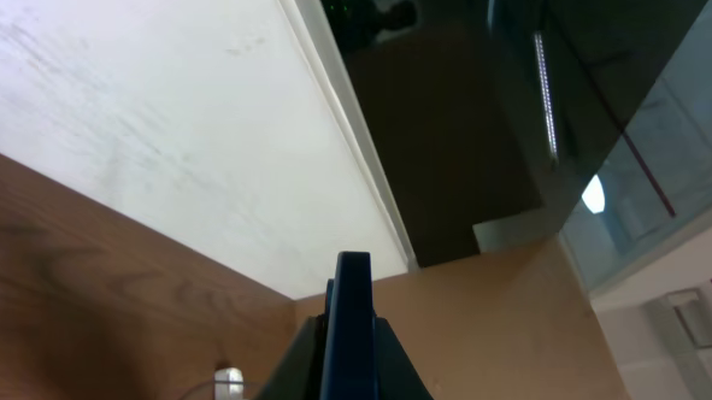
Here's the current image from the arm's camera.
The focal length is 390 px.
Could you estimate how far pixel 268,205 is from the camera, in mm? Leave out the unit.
629

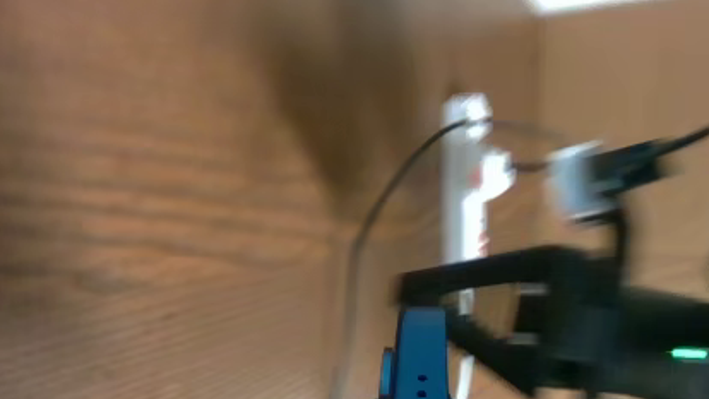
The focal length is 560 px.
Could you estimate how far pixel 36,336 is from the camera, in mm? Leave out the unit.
235

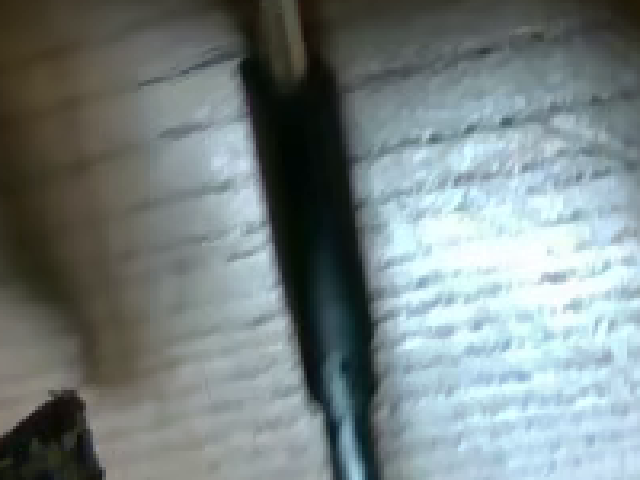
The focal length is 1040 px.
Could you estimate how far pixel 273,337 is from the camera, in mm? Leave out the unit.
102

